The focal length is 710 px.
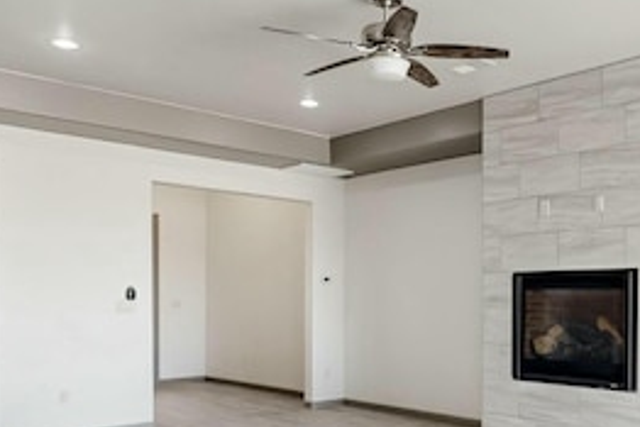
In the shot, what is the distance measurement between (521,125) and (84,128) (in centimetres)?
368

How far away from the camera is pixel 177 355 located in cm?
1050

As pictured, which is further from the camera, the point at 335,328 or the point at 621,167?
the point at 335,328

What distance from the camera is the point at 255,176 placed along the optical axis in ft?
25.3

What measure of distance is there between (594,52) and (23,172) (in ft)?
15.2

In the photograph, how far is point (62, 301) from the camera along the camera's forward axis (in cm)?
639

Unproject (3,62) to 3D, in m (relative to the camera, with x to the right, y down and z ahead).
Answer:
(-2.20, -1.03, 5.57)

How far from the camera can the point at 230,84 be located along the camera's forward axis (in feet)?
19.3

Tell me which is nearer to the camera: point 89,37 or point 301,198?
point 89,37

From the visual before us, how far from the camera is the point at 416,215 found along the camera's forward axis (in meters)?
7.43

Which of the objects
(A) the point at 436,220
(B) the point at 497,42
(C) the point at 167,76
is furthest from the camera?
(A) the point at 436,220

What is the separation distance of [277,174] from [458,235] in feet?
7.02

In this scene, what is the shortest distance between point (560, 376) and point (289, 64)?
3054 millimetres

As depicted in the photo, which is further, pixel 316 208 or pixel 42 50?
pixel 316 208

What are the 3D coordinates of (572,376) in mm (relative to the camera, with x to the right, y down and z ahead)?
(1911, 1230, 5016)

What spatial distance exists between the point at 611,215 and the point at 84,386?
184 inches

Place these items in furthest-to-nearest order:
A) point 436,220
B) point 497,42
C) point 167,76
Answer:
point 436,220 → point 167,76 → point 497,42

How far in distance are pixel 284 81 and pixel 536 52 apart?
194 centimetres

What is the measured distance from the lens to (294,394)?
29.4 ft

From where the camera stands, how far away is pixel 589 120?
510 centimetres

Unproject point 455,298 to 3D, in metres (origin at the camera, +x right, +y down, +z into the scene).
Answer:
(1.37, 0.86, 6.87)

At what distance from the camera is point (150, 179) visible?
6974mm

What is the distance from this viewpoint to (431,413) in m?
7.03
